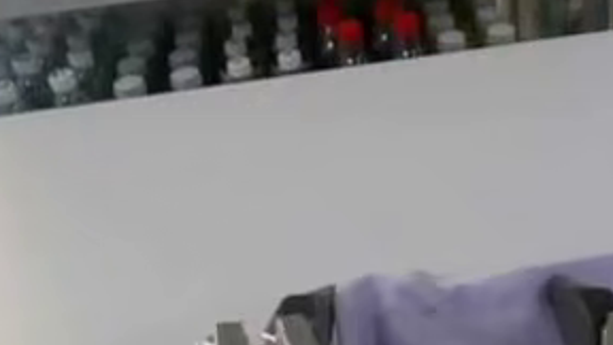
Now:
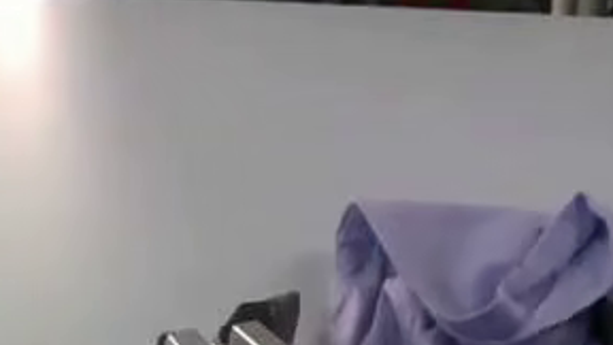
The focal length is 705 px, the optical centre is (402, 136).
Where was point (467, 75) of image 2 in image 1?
[510, 194]
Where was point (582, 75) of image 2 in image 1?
out of view
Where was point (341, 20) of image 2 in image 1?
[281, 112]
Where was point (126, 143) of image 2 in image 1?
out of view
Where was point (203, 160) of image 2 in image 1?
out of view
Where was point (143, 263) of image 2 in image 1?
out of view
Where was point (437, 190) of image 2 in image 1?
out of view
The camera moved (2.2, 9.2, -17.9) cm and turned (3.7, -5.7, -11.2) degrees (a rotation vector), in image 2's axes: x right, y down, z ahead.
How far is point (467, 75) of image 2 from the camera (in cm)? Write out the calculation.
Same point in image 1: (510, 194)
Lens distortion: small
With the camera's turn undone = (510, 194) rotated by (-3.7, 5.7, 11.2) degrees = (566, 269)
Disparity in y = 269 − 75 = 194 px
Pixels from centre = 269 − 136 = 133 px
Depth = (focal length × move down − pixels from centre × move ahead) / disparity = (705 × 9.2 − 133 × (-17.9)) / 194 = (6486 − (-2380.7)) / 194 = 8866.7 / 194 = 45.7 cm
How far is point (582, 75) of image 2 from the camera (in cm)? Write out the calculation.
Same point in image 1: out of view, so can't triangulate
Estimated depth ≈ 46.2 cm
